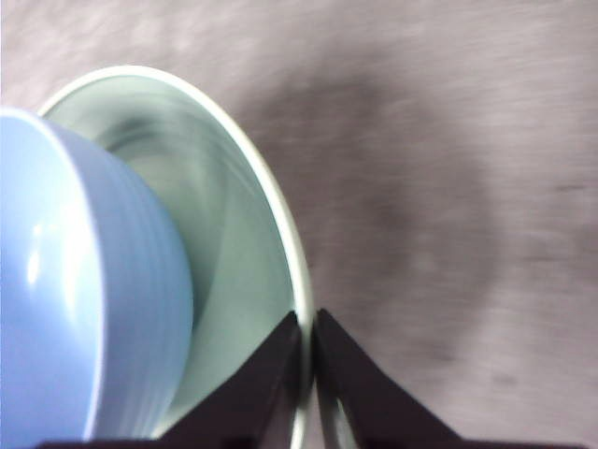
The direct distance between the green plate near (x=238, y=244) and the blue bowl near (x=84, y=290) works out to 74 mm.
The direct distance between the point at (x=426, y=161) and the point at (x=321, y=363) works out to 131 mm.
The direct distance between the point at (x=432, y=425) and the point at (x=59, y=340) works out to 161 mm.
